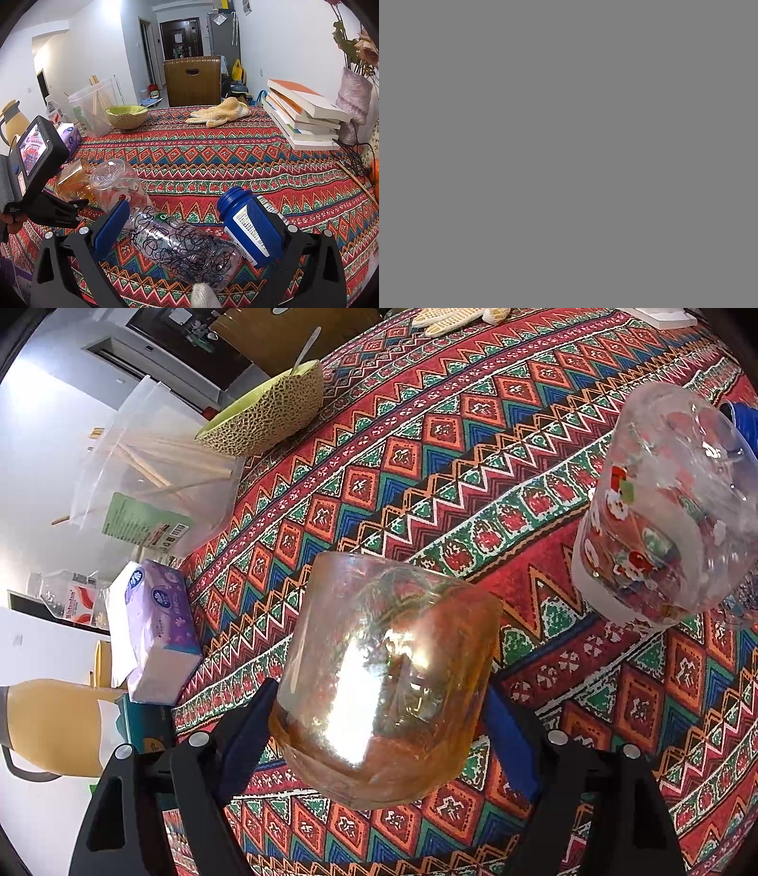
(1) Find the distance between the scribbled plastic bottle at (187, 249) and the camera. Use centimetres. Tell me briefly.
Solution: The depth is 11.2cm.
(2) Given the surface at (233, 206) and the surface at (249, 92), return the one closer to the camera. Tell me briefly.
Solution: That would be the surface at (233, 206).
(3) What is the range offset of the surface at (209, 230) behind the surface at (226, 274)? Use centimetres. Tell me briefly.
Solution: Around 8.9cm deeper.
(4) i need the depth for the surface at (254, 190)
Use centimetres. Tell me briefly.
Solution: Maybe 22.0cm.
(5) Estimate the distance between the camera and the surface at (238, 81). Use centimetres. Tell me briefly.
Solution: Looks like 195.9cm.
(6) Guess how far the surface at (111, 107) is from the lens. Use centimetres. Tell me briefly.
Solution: Approximately 42.2cm.
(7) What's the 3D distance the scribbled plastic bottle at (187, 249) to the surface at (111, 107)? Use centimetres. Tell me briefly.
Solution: approx 47.2cm
